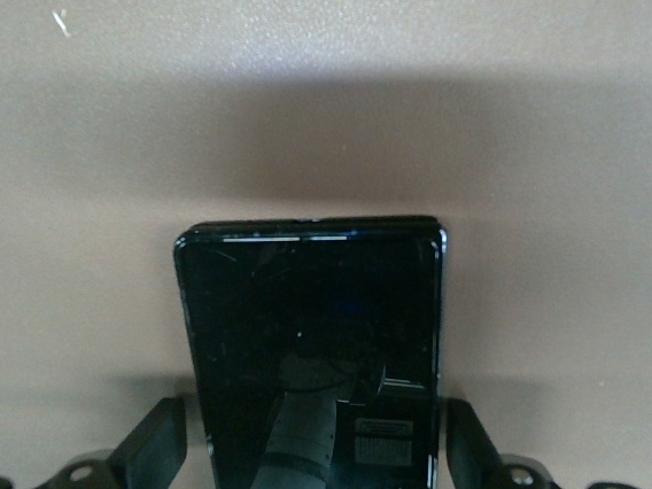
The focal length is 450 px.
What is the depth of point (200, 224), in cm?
12.1
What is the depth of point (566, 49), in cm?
10.4
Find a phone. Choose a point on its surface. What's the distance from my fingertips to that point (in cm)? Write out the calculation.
Where the fingertips would meet: at (320, 411), depth: about 16.4 cm
Phone: at (312, 313), depth: about 12.2 cm
Ahead = object depth - fingertip depth = 12.2 - 16.4 = -4.2 cm
Right of the fingertips: about 0.1 cm
Down from the fingertips: about -4.2 cm
Total distance = sqrt(ahead^2 + right^2 + down^2) = sqrt((-4.2)^2 + 0.1^2 + (-4.2)^2) = 5.9 cm
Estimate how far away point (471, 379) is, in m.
0.137
